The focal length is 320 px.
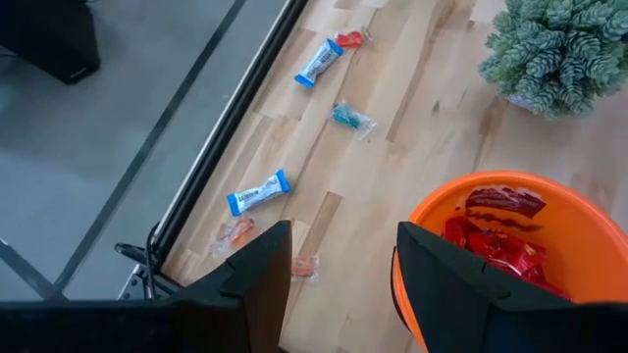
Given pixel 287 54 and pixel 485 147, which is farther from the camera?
pixel 287 54

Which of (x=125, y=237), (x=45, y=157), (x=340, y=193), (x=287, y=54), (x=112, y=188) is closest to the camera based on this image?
(x=340, y=193)

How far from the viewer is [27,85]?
6.896 ft

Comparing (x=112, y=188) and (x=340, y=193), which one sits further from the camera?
(x=112, y=188)

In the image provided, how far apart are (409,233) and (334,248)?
1.052ft

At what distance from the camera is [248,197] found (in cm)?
44.4

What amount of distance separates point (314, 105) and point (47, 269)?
182.8 centimetres

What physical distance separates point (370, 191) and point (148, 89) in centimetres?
182.7

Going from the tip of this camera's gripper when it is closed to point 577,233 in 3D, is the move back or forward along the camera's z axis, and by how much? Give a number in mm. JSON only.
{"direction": "forward", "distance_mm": 144}

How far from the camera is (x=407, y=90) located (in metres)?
0.453

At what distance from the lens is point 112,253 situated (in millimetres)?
1505

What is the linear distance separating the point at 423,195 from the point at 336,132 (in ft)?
0.494

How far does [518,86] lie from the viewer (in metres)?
0.318

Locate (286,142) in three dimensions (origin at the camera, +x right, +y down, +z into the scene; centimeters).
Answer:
(-4.6, -5.5, 47.7)

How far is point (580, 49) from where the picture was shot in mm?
287

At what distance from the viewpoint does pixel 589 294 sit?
25.5cm

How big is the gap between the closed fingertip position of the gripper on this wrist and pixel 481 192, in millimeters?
213

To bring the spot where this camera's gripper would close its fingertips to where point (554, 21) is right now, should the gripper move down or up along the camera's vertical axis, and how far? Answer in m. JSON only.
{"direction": "up", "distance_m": 0.169}

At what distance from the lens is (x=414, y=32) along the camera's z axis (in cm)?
48.2

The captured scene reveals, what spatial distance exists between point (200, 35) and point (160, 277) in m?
1.790

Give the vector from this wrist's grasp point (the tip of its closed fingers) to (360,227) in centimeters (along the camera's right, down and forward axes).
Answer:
(4.6, 4.3, 29.7)

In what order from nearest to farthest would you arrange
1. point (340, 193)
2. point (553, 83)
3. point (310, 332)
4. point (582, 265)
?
1. point (582, 265)
2. point (553, 83)
3. point (310, 332)
4. point (340, 193)

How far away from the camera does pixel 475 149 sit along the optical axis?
401 millimetres

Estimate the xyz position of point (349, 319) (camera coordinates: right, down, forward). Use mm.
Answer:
(39, 165, 375)

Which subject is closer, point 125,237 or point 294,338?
point 294,338

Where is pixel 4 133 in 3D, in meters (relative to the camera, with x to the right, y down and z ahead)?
(-1.988, -0.290, 2.004)
